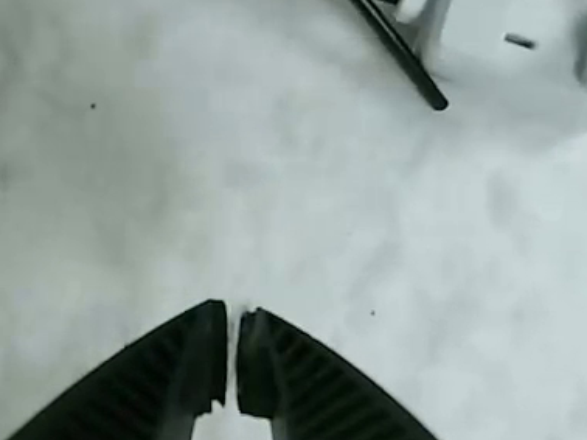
1. Is the spot at pixel 45,434 out past 6 inches from the camera? Return a boolean.
False
2. Say whether the spot at pixel 0,355 is located less than 16 inches from the camera that shot this. Return a boolean.
True
3. I'd like the distance from the camera to the spot at pixel 317,136. Roughly is fine.
Roughly 7 inches.
4. Estimate depth: the spot at pixel 78,188. Roughly is fine.
Roughly 7 inches.
5. What is the distance between the spot at pixel 449,355 and the spot at pixel 78,188, measured point to point? Roughly is fine.
Roughly 4 inches.
6. I want to know how far the spot at pixel 274,142 is from the camera. Roughly is fine.
Roughly 7 inches.
7. what depth is the spot at pixel 449,355 at
Roughly is fine.
Roughly 7 inches.
